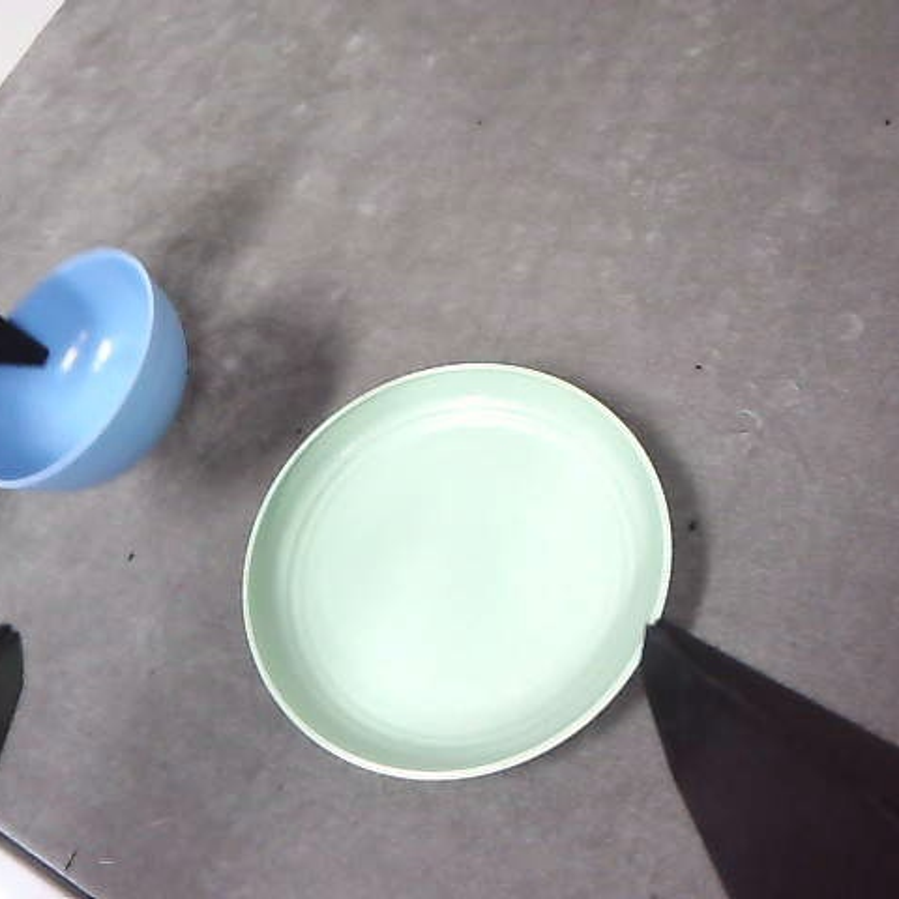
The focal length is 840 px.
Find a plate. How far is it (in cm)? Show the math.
Location: (459, 560)
Edges: (244, 572), (669, 572)
Span in pixels = 669 - 244 = 425 px
Actual span: about 19.4 cm
Depth = focal length * actual span / span in pixels = 840 * 19.4 / 425 = 38.3 cm
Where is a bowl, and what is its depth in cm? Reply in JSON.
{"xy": [73, 375], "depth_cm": 50.5}
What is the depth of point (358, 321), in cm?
50.5
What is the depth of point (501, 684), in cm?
36.2
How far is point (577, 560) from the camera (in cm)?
37.4
